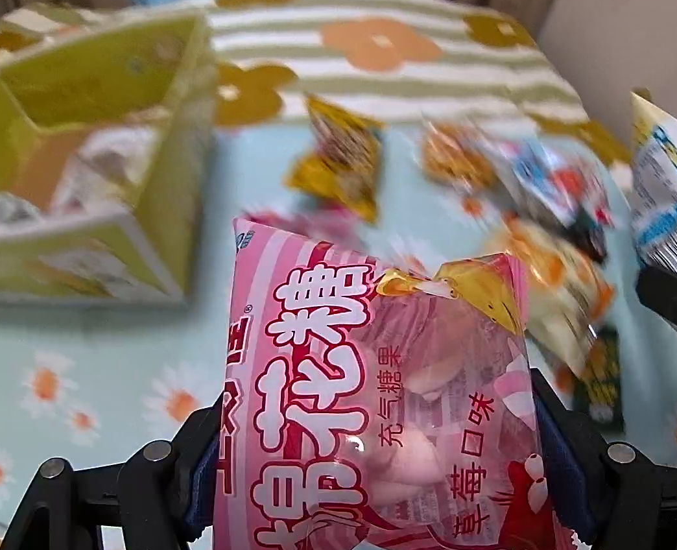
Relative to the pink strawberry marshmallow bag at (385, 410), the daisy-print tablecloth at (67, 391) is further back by 17.7 centimetres.
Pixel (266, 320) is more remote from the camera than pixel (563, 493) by 2.7 centimetres.
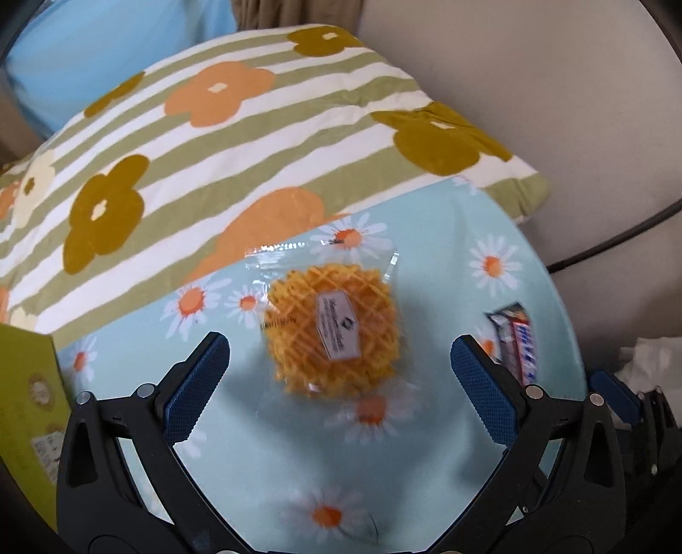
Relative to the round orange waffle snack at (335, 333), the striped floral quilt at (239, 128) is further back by 31.9 centimetres.
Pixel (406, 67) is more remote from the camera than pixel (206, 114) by 25.2 centimetres.
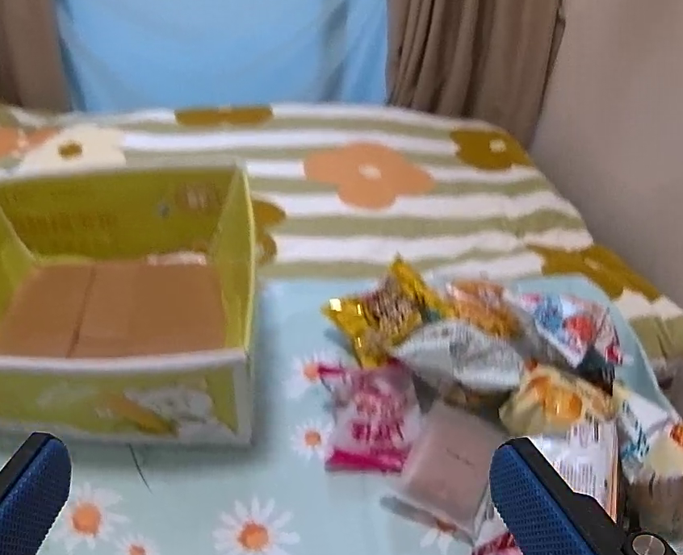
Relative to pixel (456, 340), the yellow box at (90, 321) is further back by 7.9 centimetres.
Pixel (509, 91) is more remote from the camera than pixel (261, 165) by 34.5 centimetres.
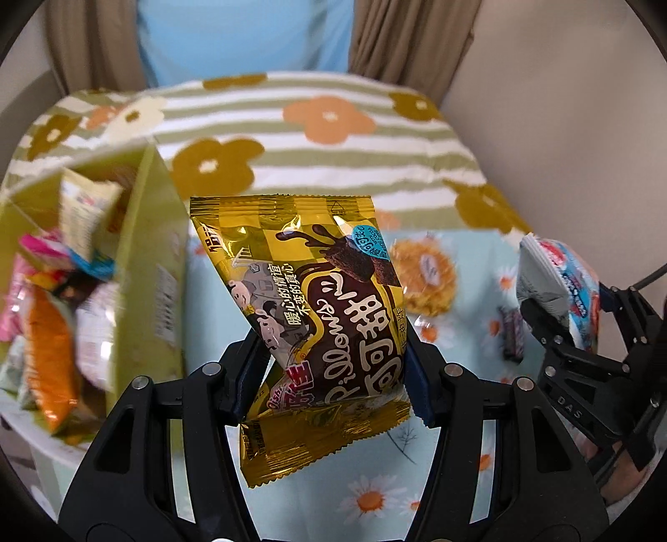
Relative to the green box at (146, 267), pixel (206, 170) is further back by 42.7 centimetres.
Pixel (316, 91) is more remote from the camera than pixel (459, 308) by 52.6 centimetres.
